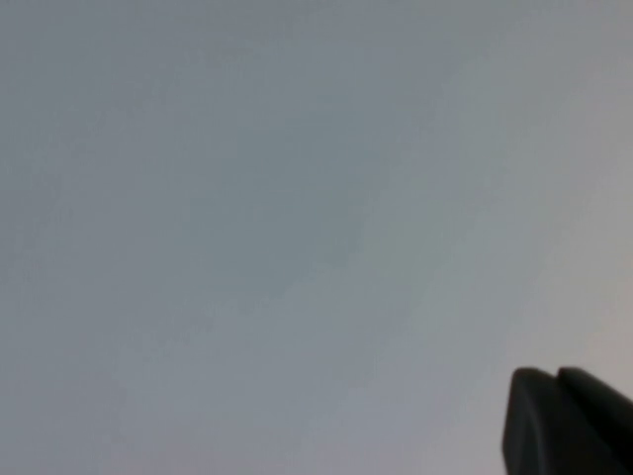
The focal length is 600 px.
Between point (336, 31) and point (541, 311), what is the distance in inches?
11.49

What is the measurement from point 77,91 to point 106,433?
0.938 ft

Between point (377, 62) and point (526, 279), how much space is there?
8.81 inches

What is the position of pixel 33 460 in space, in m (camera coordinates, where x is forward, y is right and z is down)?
(0.519, -0.241, 0.180)

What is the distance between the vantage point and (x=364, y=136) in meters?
0.491

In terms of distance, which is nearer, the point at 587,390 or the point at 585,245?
the point at 587,390

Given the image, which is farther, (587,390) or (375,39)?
(375,39)

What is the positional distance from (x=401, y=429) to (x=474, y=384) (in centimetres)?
7.6

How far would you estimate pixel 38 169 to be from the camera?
475mm

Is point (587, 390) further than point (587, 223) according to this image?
No

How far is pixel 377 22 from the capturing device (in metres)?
0.468

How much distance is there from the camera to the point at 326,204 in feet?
1.647

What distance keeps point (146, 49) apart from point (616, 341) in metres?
0.463

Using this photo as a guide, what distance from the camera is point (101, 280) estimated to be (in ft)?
1.628

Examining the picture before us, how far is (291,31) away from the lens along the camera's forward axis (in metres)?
0.462

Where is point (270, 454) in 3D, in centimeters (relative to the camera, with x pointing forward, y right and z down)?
(53.3, -3.9, 18.0)

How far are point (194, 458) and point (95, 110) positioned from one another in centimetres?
30.5

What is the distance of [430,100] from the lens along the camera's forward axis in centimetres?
49.0

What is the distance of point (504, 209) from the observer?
51.5 cm

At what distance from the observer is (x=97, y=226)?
19.24 inches

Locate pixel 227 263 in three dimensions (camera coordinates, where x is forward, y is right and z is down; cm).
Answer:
(50.4, -7.3, 1.1)
